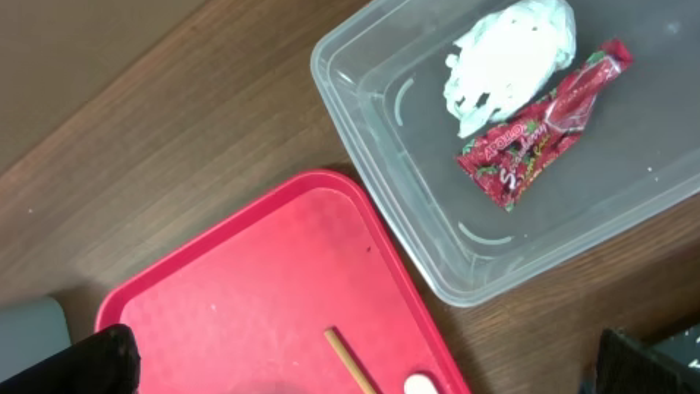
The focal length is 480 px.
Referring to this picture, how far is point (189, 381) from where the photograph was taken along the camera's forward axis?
0.434 m

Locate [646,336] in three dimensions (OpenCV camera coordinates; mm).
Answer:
(201, 94, 318)

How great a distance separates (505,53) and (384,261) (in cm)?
18.0

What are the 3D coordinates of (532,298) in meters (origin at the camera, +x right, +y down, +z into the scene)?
(0.132, 0.073, 0.343)

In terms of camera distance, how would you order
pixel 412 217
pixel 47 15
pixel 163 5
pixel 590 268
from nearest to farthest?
pixel 412 217
pixel 590 268
pixel 47 15
pixel 163 5

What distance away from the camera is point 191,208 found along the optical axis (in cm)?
44.5

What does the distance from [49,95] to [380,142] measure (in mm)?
332

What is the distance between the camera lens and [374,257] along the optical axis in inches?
15.01

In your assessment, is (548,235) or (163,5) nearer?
(548,235)

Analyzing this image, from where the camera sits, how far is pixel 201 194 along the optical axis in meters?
0.442

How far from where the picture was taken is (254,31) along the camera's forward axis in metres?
0.431

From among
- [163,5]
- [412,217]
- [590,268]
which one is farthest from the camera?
[163,5]

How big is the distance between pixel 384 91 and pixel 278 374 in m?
0.250

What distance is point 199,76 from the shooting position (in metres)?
0.448

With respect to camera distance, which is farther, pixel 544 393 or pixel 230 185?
pixel 230 185

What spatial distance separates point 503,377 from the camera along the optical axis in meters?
0.348

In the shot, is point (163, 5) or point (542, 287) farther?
point (163, 5)

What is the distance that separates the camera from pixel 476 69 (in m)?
0.334

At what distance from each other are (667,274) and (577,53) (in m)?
0.164

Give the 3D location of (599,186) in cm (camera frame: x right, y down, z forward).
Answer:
(17.4, -0.7, 32.5)

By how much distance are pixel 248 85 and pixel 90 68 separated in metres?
0.159

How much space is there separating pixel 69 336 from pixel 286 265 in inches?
10.00

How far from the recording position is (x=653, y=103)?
315 mm
